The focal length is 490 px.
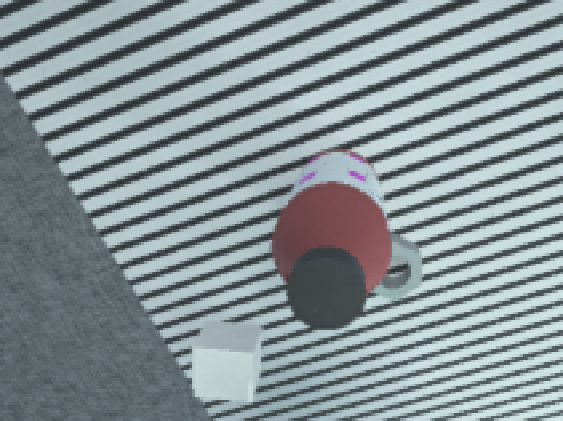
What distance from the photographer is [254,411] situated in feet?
1.292

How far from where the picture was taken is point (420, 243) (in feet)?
1.106

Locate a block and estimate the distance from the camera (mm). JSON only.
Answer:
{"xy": [228, 361], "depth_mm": 335}

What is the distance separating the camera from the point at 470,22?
11.84 inches

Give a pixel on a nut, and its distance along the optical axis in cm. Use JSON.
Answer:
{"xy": [406, 275], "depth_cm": 33.2}

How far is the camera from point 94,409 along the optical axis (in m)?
1.514

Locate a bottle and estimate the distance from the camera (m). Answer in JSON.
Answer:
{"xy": [334, 225], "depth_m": 0.203}

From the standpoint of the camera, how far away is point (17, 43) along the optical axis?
34.4 cm

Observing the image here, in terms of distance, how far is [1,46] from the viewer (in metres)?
0.346

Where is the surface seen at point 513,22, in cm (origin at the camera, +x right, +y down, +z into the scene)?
(13.7, -10.4, 29.7)

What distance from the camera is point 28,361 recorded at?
1.494 metres

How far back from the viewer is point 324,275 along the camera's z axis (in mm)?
178
